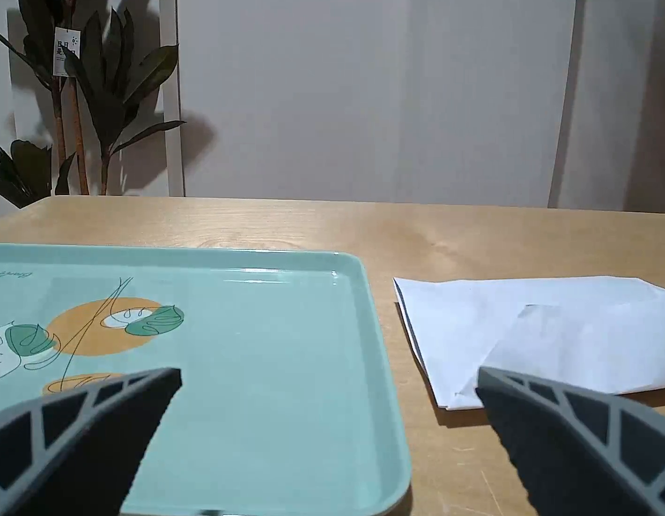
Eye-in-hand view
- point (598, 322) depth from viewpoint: 227 mm.
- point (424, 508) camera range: 162 mm.
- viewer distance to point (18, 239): 410 mm.
